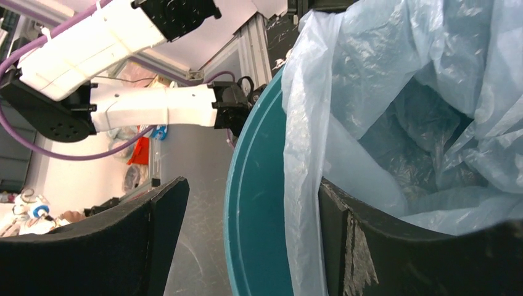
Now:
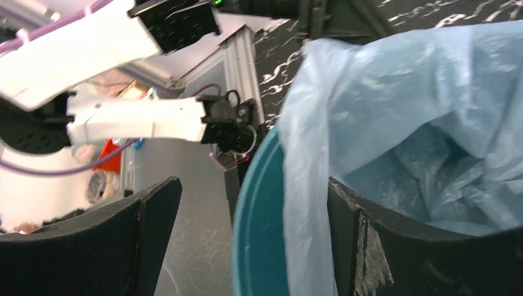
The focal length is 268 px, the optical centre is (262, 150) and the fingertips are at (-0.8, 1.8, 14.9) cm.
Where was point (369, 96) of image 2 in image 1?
[353, 54]
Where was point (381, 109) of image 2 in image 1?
[368, 67]
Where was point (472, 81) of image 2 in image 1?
[444, 26]
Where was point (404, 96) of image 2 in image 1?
[385, 49]
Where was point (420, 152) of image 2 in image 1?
[426, 122]
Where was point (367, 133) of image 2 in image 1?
[360, 94]
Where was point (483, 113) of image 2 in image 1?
[459, 60]
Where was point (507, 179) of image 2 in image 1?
[499, 134]
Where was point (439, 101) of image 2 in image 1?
[417, 50]
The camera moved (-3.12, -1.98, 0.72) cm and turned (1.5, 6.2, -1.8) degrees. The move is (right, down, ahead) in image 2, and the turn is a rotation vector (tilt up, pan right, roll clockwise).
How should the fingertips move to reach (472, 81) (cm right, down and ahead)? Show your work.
Match in image 1: (444, 26)
Lens distortion: small
Corrected for the turn = (444, 26) rotated by (-1.5, -6.2, 1.8) degrees = (406, 47)
Disparity in x = 406 - 472 = -66 px
Pixels from centre = 406 - 262 = 144 px
Depth = (focal length · move right - pixels from centre · move ahead) / disparity = (268 · (-3.12) - 144 · 0.72) / (-66) = (-836.16 - 103.68) / (-66) = -939.84 / (-66) = 14.2 cm
Right of the camera ≈ 11.3 cm
Down from the camera ≈ -3.7 cm
Offset = (right, down, depth) - fingertips = (11.3, -3.7, 14.2) - (-0.8, 1.8, 14.9) = (12.1, -5.5, -0.7) cm
Would the fingertips close on that exact spot? no
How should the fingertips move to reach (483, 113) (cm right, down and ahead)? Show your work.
Match in image 1: (459, 60)
Lens distortion: small
Corrected for the turn = (459, 60) rotated by (-1.5, -6.2, 1.8) degrees = (419, 79)
Disparity in x = 419 - 483 = -64 px
Pixels from centre = 419 - 262 = 157 px
Depth = (focal length · move right - pixels from centre · move ahead) / disparity = (268 · (-3.12) - 157 · 0.72) / (-64) = (-836.16 - 113.04) / (-64) = -949.2 / (-64) = 14.8 cm
Right of the camera ≈ 12.4 cm
Down from the camera ≈ -2.1 cm
Offset = (right, down, depth) - fingertips = (12.4, -2.1, 14.8) - (-0.8, 1.8, 14.9) = (13.2, -3.9, -0.1) cm
Would the fingertips close on that exact spot? no
